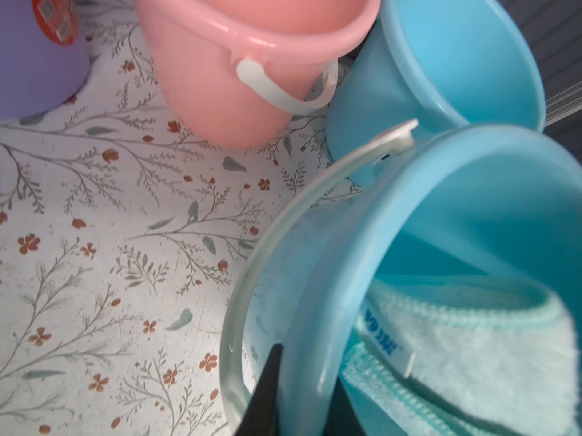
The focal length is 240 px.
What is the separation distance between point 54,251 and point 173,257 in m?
0.10

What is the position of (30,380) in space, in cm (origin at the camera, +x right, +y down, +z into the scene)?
(-21.8, 12.7, 21.0)

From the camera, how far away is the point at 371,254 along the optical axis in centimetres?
6.6

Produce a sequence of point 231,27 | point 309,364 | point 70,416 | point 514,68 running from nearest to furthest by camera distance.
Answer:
point 309,364 → point 231,27 → point 70,416 → point 514,68

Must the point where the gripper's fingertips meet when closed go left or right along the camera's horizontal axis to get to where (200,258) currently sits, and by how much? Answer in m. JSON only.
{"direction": "left", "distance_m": 0.103}

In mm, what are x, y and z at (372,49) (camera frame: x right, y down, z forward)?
(83, -160, 246)

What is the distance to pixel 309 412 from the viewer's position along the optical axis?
0.208 feet

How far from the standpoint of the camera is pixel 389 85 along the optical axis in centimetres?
23.0

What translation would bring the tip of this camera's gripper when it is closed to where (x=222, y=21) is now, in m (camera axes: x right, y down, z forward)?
(-0.042, -0.157, 0.047)

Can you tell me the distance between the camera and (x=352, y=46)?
18.3 centimetres

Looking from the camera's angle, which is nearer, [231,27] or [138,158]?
[231,27]

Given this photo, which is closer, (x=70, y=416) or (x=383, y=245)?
(x=383, y=245)

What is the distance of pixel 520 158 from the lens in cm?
9.2

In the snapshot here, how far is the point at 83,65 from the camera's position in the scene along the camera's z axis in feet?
0.87

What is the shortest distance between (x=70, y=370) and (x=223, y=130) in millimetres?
252

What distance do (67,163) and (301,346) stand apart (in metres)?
0.31

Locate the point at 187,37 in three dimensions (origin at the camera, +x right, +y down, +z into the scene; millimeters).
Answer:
(-68, -111, 162)

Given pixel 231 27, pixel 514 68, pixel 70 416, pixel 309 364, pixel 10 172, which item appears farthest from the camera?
pixel 514 68

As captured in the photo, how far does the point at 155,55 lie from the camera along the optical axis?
213 mm

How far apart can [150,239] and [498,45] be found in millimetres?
455

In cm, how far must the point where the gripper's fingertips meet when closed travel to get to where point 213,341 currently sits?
19.9

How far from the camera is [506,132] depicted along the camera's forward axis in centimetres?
8.2

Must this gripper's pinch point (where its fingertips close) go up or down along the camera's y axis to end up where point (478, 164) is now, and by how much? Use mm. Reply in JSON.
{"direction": "up", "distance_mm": 70}

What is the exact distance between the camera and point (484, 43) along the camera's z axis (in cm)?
29.5

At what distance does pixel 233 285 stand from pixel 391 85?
0.829ft

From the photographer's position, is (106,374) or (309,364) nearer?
(309,364)
